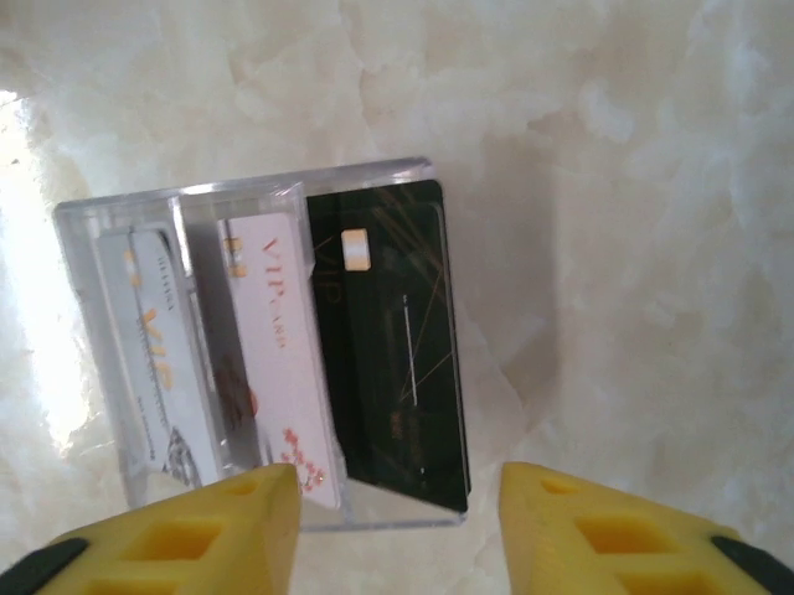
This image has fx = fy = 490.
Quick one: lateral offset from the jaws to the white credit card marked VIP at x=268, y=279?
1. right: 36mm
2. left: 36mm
2. left: 36mm
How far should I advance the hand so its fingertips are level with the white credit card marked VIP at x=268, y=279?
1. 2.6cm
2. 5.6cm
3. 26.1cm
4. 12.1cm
2. 5.6cm
